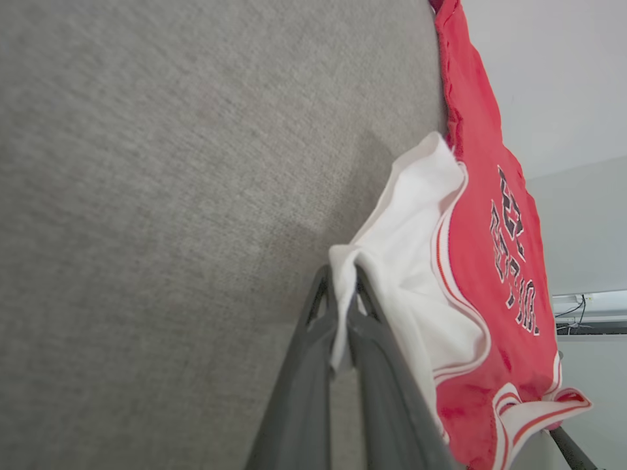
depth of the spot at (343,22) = 0.145 meters
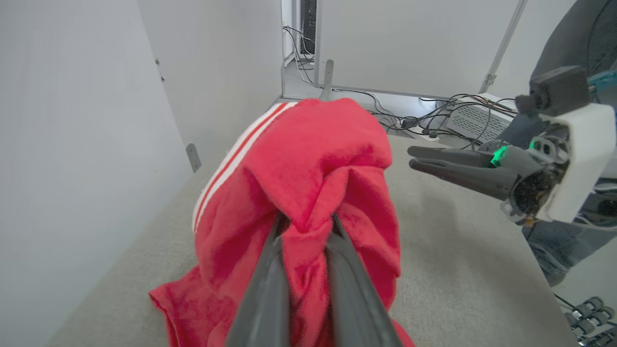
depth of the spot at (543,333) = 0.211 meters
